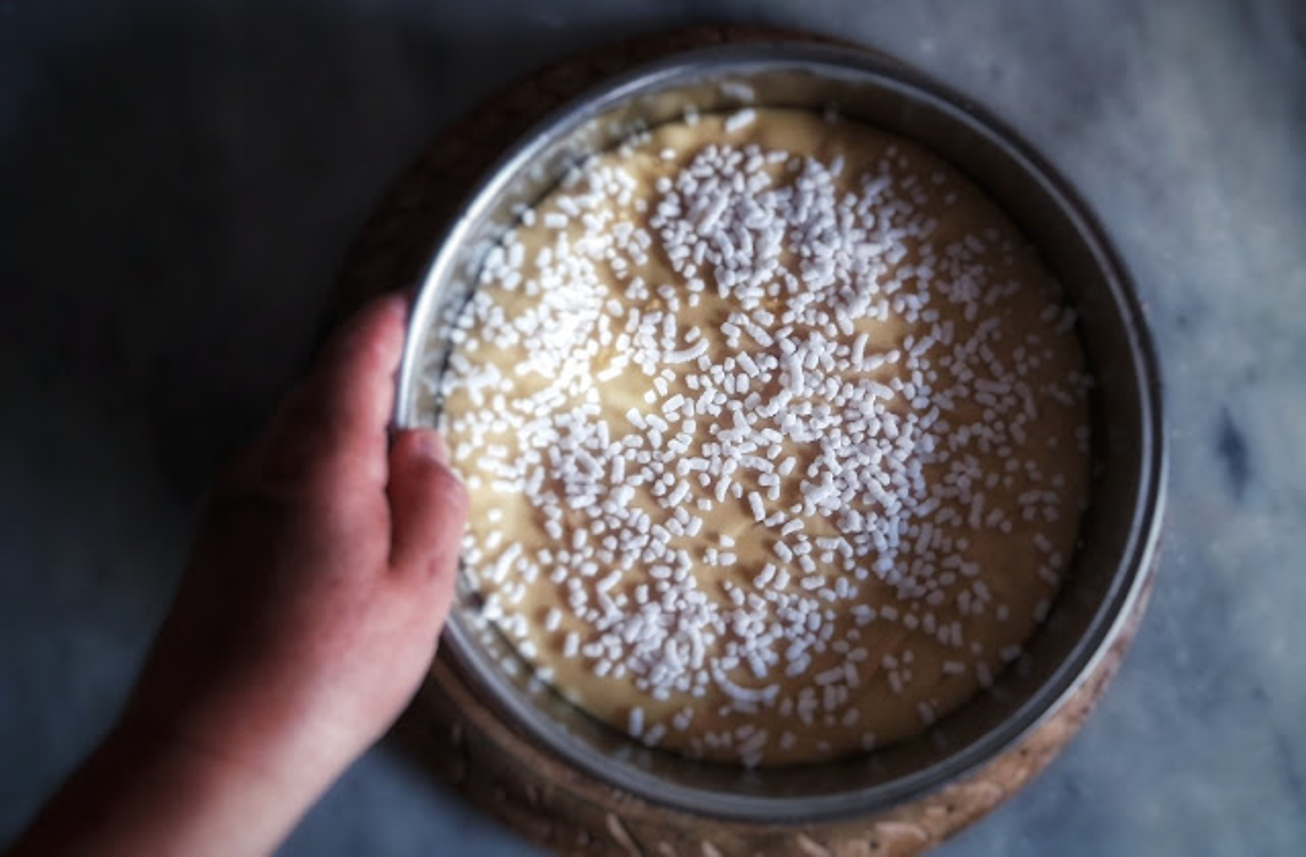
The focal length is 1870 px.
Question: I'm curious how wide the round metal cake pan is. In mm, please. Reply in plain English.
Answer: About 235 millimeters.

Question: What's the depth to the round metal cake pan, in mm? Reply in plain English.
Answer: That's 589 millimeters.

